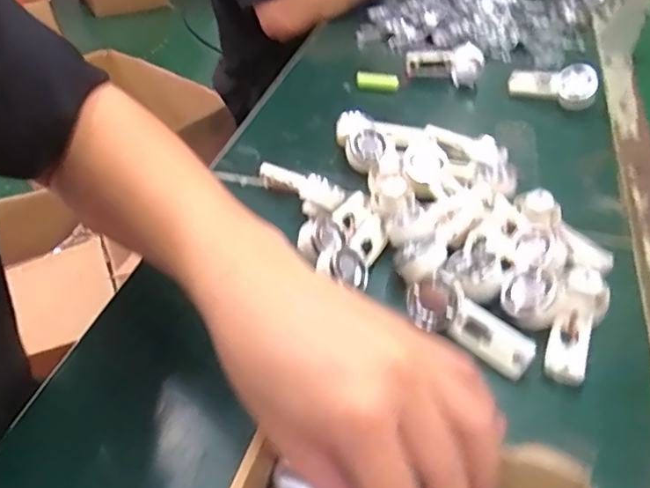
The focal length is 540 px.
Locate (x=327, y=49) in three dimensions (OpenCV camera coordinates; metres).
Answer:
(0.003, -0.262, 0.751)

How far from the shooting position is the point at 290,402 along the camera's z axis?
0.777 ft

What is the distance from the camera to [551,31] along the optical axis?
0.79 m

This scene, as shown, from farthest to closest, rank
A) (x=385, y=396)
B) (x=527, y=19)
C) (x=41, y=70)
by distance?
(x=527, y=19)
(x=41, y=70)
(x=385, y=396)

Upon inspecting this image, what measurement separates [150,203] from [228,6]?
0.71m

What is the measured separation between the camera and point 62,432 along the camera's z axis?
1.163 feet

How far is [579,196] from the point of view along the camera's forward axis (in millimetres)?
532

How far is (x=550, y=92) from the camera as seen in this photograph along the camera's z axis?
25.08 inches

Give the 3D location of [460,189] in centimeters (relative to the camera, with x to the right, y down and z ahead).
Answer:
(12.0, -4.7, 48.7)

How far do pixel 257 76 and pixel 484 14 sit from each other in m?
0.38

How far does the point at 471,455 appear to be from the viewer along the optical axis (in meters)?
0.25

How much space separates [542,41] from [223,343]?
689mm

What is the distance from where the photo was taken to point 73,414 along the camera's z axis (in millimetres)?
363

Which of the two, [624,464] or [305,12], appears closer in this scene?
[624,464]

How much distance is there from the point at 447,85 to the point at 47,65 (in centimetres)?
47.5

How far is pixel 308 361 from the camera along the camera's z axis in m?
0.24

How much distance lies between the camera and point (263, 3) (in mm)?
806

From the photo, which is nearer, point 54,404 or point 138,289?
point 54,404

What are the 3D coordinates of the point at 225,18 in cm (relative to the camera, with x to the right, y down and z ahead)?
(-17.1, -38.5, 94.8)

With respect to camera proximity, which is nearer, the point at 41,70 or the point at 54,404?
the point at 41,70

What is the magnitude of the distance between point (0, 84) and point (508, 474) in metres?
0.34

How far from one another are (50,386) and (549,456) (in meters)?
0.32

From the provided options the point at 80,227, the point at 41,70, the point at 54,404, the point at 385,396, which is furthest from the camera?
the point at 80,227
